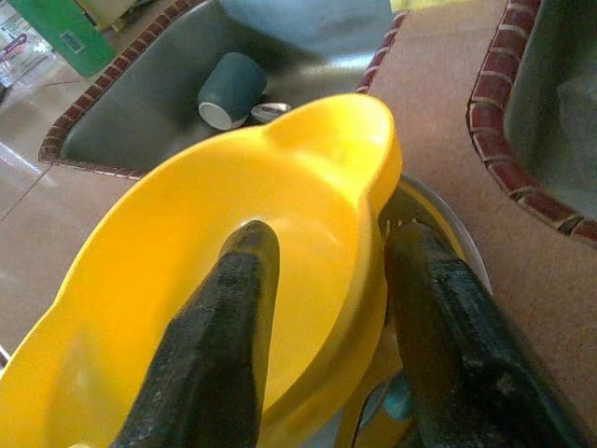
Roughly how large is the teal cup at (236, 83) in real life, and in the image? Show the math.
Physical size ≈ 11.3 cm
Opposite edges: (209, 124), (252, 60)
Size in the image = √((252 − 209)² + (124 − 60)²) = 77 px
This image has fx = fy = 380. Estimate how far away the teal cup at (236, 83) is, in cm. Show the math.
Depth = focal length × physical size / size in the image = 380 × 11.3 / 77 = 55.8 cm
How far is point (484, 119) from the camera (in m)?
0.178
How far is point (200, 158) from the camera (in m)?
0.156
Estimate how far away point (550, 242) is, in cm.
12.9
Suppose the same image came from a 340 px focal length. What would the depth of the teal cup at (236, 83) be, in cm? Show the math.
Depth = focal length × physical size / size in the image = 340 × 11.3 / 77 = 49.9 cm
